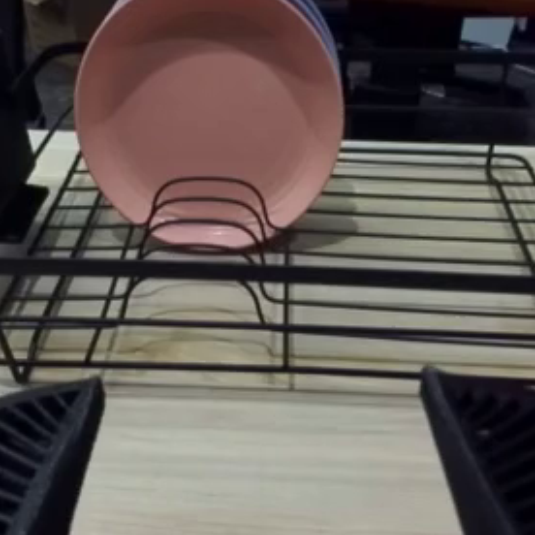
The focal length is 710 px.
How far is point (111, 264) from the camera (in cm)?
33.0
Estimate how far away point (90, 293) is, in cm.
46.8
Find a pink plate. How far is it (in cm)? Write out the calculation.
Location: (208, 84)
Endpoints: (76, 114), (342, 114)
Apparent span = 342 − 76 = 266 px
Real span ≈ 17.6 cm
Distance from the camera = focal length × real span / apparent span = 710 × 17.6 / 266 = 47.0 cm
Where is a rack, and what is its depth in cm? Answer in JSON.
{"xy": [522, 282], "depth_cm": 32.2}
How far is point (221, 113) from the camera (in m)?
0.482
